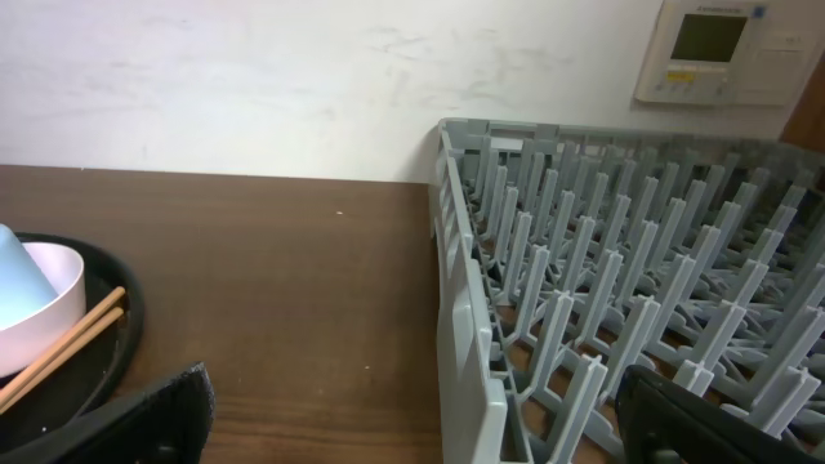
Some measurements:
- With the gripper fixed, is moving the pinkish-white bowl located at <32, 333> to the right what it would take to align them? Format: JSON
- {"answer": true}
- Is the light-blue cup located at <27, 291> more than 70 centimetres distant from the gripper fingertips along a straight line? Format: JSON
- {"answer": false}
